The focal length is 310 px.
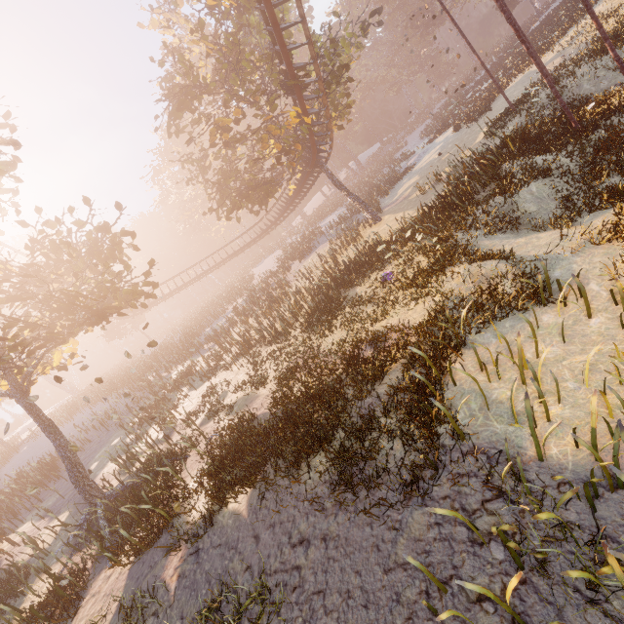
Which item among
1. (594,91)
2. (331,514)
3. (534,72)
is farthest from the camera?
(534,72)

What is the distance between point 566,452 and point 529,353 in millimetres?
2765

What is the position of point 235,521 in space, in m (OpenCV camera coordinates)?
(-1.89, 5.17, 7.71)

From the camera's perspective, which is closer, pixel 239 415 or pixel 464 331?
pixel 464 331

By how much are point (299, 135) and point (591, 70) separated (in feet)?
52.1

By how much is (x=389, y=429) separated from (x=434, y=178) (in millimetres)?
21160

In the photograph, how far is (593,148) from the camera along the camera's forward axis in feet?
38.8

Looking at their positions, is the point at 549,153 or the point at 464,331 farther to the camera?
the point at 549,153

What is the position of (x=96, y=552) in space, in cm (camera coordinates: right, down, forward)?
(-693, 772, 1002)

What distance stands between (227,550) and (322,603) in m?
3.12

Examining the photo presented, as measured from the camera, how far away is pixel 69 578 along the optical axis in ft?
29.9

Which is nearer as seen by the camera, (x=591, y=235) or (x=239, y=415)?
(x=591, y=235)

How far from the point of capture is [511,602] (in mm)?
3605

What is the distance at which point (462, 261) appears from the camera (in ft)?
35.3

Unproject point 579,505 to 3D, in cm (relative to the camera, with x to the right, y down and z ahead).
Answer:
(341, 246, 397)

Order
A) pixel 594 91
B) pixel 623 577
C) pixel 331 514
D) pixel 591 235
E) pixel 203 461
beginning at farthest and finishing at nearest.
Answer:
pixel 594 91
pixel 203 461
pixel 591 235
pixel 331 514
pixel 623 577

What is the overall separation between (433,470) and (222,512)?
19.2 ft

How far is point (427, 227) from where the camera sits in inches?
655

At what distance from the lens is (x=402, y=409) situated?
6824mm

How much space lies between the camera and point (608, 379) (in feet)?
18.3

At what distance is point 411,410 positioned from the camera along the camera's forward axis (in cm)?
698

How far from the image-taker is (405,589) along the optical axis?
4.37 metres

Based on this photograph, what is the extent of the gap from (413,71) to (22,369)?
95.4 m
